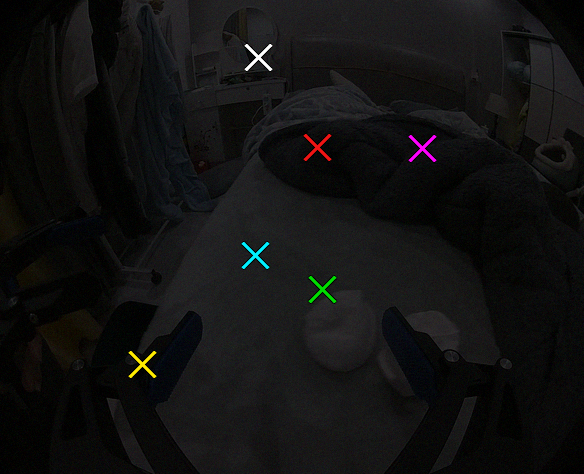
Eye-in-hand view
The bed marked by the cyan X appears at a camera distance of 281 mm.
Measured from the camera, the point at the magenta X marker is 272 mm away.
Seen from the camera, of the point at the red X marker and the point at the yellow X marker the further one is the point at the red X marker.
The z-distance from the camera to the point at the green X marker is 236 mm.
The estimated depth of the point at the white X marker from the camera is 1259 mm.
